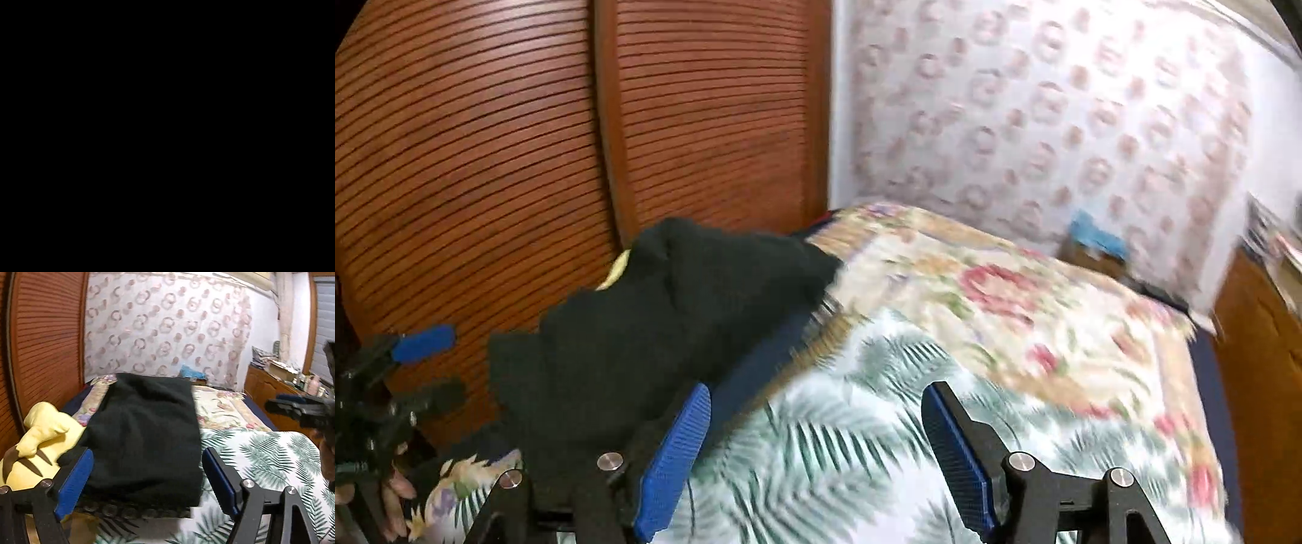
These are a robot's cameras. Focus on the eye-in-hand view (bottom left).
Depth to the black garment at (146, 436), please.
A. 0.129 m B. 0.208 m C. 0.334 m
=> B.
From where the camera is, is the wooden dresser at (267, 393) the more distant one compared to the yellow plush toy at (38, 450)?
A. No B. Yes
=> B.
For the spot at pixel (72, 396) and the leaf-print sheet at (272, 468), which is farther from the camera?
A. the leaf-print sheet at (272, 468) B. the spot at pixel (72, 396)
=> B.
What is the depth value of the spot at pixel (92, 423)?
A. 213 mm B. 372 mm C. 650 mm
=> A.
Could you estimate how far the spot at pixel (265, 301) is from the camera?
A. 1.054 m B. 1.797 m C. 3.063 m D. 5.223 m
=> B.
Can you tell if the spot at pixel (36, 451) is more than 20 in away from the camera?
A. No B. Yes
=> A.
